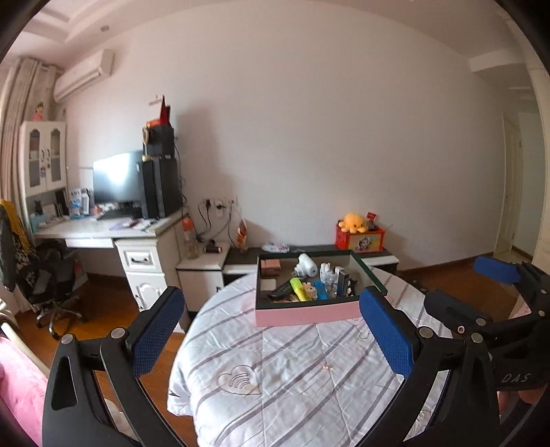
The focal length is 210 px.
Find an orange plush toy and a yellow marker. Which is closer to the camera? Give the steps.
Orange plush toy: pixel (352, 224), depth ≈ 134.1 cm
Yellow marker: pixel (296, 284), depth ≈ 44.3 cm
Depths: 44.3 < 134.1
Closer: yellow marker
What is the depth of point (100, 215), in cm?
130.2
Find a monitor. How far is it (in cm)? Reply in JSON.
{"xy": [115, 174], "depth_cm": 122.7}
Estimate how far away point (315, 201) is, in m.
1.481
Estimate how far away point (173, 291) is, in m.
0.096
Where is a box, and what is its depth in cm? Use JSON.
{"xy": [371, 241], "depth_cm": 135.6}
